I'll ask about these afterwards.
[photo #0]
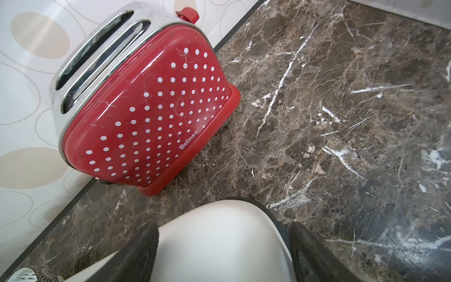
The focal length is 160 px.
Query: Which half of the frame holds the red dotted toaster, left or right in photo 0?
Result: left
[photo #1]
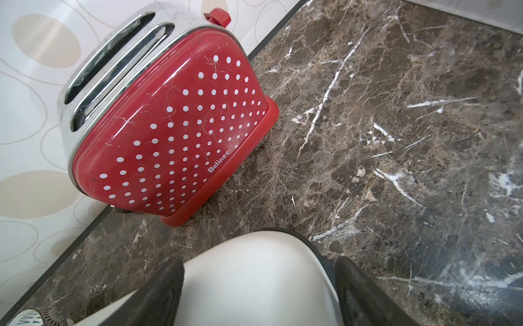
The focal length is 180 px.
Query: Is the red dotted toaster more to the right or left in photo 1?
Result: left
